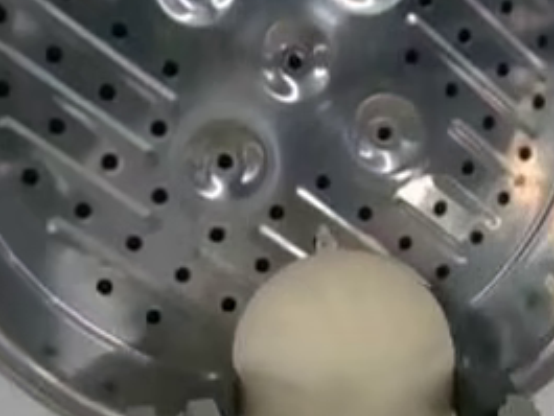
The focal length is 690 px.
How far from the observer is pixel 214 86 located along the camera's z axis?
29.2cm

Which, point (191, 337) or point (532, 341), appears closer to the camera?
point (532, 341)

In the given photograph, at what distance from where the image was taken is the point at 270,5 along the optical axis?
0.290 m

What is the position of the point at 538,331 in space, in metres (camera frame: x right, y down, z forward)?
(0.107, 0.051, 0.275)

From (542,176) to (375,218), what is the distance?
81 mm

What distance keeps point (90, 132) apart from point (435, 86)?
0.149 metres

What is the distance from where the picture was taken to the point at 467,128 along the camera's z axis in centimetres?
30.9

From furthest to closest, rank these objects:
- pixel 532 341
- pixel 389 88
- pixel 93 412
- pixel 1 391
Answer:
pixel 1 391 → pixel 389 88 → pixel 532 341 → pixel 93 412

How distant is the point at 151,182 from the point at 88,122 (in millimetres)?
35

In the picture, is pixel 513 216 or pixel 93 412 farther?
pixel 513 216

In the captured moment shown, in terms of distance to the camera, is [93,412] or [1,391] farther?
[1,391]

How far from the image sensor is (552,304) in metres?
0.281

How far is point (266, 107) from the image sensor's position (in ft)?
0.975

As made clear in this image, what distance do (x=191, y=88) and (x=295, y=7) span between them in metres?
0.055

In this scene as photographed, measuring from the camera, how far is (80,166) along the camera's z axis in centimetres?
28.9

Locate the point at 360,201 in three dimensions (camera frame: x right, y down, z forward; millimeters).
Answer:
(38, -3, 308)

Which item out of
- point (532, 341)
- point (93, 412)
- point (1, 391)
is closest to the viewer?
point (93, 412)

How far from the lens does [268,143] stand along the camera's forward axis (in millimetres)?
300

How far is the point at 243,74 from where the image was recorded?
0.293 meters

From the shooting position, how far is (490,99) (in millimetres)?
309

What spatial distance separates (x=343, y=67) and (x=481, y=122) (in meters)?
0.069

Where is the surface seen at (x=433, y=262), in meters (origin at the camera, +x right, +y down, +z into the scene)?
(0.073, 0.025, 0.315)

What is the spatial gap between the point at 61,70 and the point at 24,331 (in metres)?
0.106
